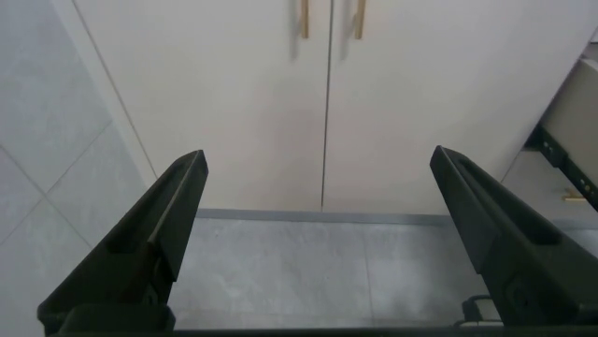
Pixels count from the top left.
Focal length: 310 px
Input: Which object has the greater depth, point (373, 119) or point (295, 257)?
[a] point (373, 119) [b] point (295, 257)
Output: b
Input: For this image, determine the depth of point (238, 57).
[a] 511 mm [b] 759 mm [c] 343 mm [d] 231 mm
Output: a
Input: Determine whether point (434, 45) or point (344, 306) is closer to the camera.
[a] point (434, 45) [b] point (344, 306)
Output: a
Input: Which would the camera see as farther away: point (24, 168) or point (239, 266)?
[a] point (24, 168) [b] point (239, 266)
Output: b
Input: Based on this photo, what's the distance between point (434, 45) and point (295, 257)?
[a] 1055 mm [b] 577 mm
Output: b
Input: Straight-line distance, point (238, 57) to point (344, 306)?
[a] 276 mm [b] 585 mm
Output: b
